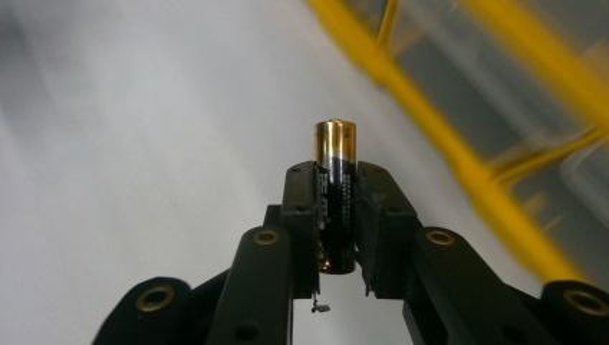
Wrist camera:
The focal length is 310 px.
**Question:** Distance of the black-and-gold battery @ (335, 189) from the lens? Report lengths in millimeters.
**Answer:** 95 mm.

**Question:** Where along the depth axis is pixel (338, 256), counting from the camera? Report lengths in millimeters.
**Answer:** Its depth is about 97 mm.

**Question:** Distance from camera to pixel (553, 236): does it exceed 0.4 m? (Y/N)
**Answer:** N

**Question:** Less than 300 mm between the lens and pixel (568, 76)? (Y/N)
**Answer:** Y

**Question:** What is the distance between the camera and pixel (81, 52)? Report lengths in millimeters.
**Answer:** Approximately 275 mm.

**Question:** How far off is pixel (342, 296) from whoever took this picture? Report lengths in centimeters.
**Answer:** Roughly 21.3 cm from the viewpoint.

